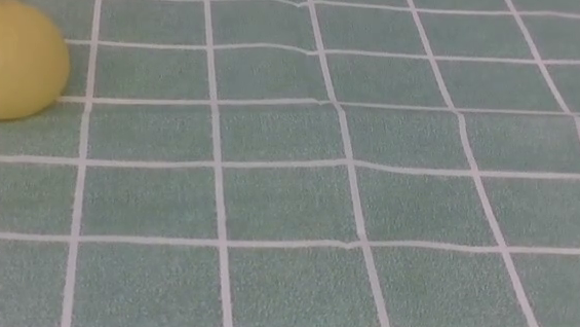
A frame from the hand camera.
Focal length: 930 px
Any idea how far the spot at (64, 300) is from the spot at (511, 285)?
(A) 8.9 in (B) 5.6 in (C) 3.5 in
(B) 5.6 in
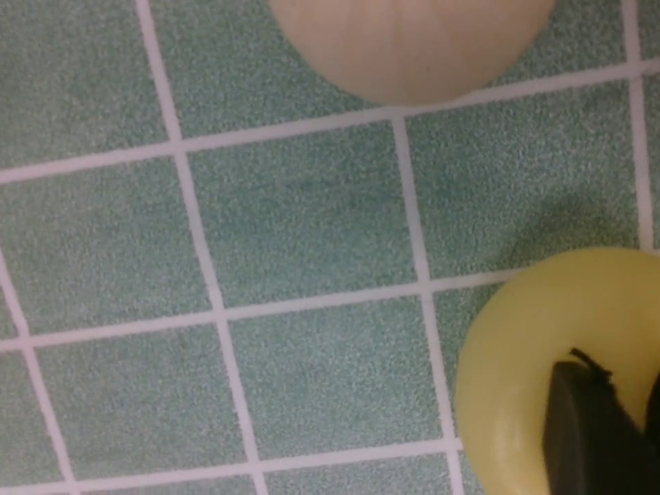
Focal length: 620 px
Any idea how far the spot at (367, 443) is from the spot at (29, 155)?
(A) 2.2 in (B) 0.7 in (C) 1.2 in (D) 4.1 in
(D) 4.1 in
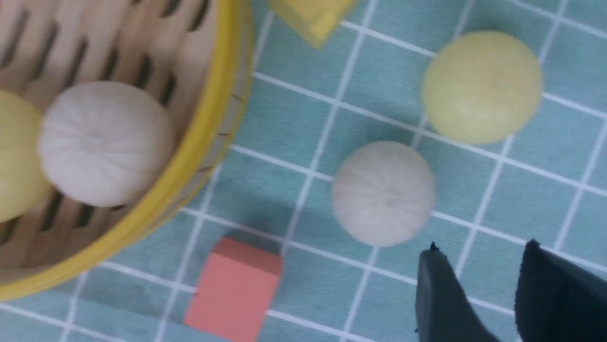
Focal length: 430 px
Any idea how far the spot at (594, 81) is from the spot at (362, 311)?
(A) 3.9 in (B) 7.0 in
(B) 7.0 in
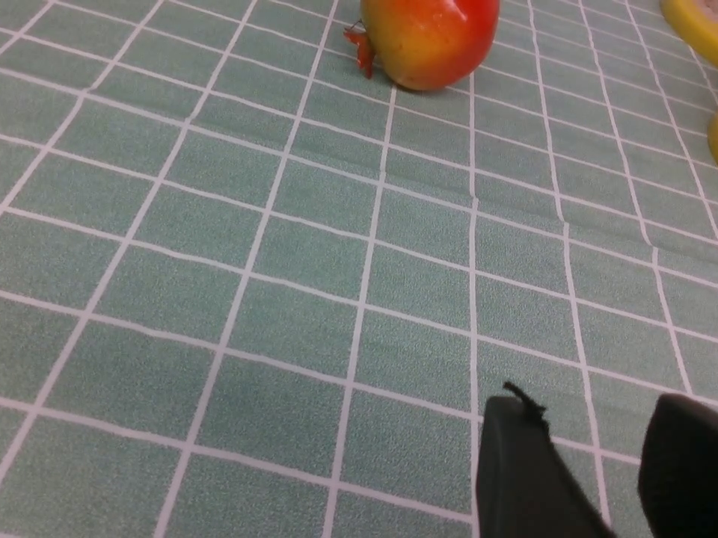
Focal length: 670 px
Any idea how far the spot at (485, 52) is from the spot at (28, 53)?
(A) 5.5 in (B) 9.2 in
(B) 9.2 in
